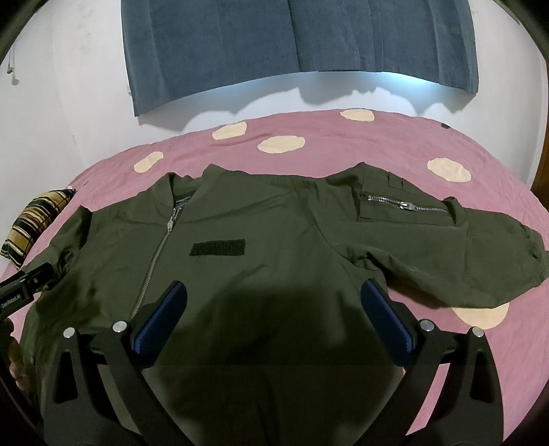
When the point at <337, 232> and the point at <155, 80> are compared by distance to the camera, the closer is the point at <337, 232>.
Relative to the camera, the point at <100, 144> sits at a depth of 0.785 m.
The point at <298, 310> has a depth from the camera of 0.158 m.
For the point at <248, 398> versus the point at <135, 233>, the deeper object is the point at <135, 233>.
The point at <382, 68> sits 0.537 m from the camera.
